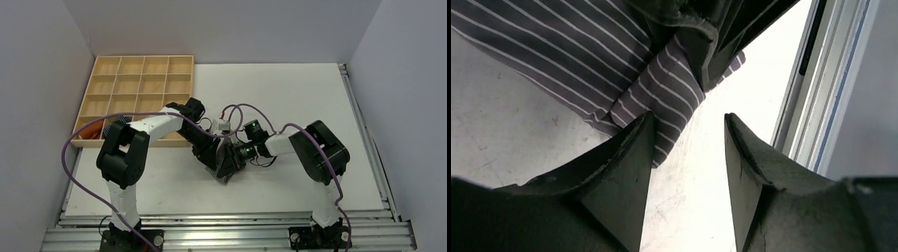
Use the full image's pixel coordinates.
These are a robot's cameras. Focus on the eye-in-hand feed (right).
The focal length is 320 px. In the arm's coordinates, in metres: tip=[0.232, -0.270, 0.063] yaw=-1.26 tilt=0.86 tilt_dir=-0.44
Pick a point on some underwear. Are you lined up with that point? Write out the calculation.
Underwear: at (543, 22)
Going straight down, the gripper lands at: (673, 109)
Offset right in the image ≈ -0.049 m
Offset up in the image ≈ 0.044 m
Image right, in the arm's axes = (cos(yaw), sin(yaw)) = (cos(-1.26), sin(-1.26)) = (0.306, -0.952)
Image up, in the arm's axes = (-sin(yaw), cos(yaw)) = (0.952, 0.306)
Move = offset right × image right + offset up × image up = -0.049 × (0.306, -0.952) + 0.044 × (0.952, 0.306) = (0.027, 0.060) m
New position = tip + move = (0.232, -0.270) + (0.027, 0.060) = (0.259, -0.210) m
Distance to move = √(0.027² + 0.060²) = 0.066 m
Lined up (within 0.02 m)? 0.066 ≥ 0.02, so no
